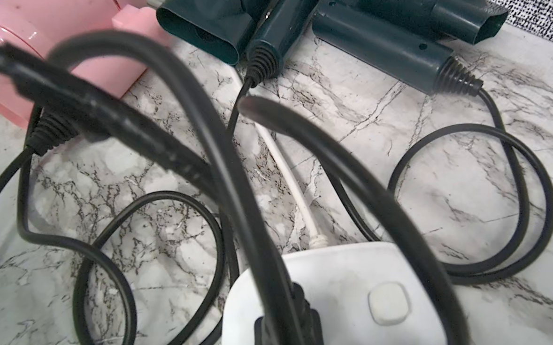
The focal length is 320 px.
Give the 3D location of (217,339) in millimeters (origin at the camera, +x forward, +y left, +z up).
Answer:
(151, 28, -76)

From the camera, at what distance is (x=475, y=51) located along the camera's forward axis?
0.273 meters

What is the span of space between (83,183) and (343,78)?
0.676 feet

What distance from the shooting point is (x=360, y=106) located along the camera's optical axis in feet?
0.802

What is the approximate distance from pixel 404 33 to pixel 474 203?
5.25 inches

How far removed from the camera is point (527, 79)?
24.6 centimetres

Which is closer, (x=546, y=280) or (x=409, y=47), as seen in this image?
(x=546, y=280)

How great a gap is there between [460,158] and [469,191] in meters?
0.025

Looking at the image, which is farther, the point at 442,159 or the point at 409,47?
the point at 409,47

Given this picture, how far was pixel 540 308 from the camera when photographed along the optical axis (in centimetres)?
14.5

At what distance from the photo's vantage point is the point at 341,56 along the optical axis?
28.3 centimetres

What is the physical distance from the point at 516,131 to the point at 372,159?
109 millimetres

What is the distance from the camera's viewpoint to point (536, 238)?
16.7 centimetres

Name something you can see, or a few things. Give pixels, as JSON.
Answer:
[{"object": "white socket block", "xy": [352, 277]}]

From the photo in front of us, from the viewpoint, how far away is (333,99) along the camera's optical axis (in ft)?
0.829

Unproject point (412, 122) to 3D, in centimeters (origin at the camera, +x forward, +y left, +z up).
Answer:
(22.9, -10.2, 3.4)

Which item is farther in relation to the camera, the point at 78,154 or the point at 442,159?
the point at 78,154

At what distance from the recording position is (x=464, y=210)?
181 mm
